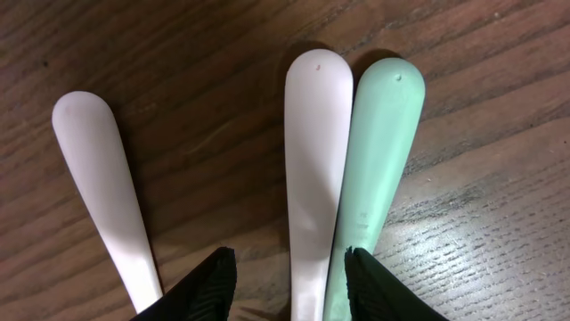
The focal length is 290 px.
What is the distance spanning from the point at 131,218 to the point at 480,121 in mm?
133

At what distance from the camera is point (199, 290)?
6.4 centimetres

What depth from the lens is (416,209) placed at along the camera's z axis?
108 millimetres

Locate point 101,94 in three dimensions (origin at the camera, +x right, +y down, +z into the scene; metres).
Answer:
(-0.066, -0.024, 0.102)

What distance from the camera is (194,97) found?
4.00 inches

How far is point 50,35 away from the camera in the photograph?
0.323ft

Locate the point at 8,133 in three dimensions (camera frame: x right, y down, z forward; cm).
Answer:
(-10.4, -1.0, 10.7)

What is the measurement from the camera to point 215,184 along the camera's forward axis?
108 millimetres

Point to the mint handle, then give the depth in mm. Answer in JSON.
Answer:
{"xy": [382, 152], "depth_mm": 85}

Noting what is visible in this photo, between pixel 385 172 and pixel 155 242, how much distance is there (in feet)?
0.301

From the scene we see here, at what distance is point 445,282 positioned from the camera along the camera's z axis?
0.376 feet

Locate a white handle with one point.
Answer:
(316, 152)

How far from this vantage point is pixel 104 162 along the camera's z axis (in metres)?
0.104

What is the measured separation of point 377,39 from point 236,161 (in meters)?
0.064

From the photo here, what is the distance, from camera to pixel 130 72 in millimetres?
100

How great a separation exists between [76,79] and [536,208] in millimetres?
174
